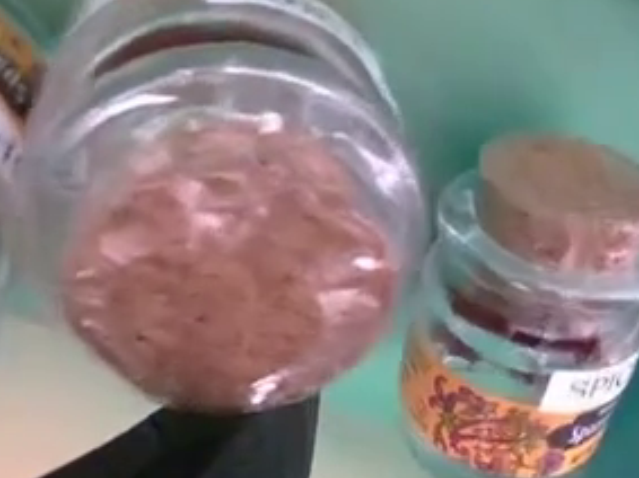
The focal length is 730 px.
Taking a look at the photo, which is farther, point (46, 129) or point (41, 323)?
point (41, 323)

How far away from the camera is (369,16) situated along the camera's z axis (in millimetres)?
113

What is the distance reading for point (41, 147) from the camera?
0.070m

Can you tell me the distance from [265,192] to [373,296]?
0.015 m

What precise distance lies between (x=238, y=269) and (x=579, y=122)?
0.086 metres

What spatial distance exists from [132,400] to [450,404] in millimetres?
70

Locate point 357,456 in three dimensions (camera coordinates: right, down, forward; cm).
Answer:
(1.0, 5.3, 18.0)

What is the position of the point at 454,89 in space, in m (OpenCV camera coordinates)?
(0.023, -0.026, 0.122)

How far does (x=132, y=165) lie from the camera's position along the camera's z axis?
2.54 inches

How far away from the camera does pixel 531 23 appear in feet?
0.381

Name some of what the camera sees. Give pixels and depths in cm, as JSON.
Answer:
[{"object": "cork-stoppered jar", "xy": [531, 321], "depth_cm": 10.8}]

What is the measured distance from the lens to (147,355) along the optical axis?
0.073m

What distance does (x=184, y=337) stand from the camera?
0.072 meters

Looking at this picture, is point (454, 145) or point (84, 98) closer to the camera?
point (84, 98)

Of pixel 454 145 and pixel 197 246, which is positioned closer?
pixel 197 246

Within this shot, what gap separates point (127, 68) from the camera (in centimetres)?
6.8

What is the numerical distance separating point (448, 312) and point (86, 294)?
0.065 m

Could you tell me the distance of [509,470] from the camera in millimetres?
122
